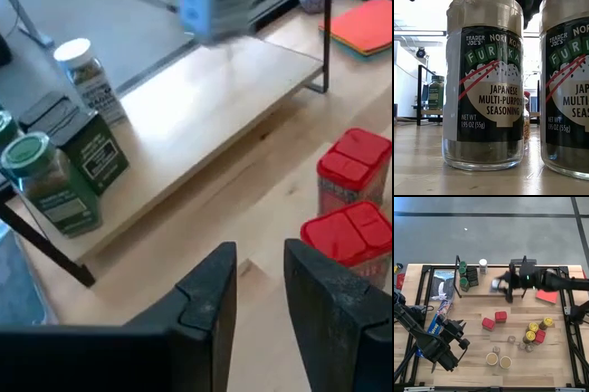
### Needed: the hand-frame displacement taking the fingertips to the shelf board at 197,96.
left: 4.7 centimeters, up: 1.2 centimeters, forward: 41.1 centimeters

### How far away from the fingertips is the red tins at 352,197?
22.8 centimeters

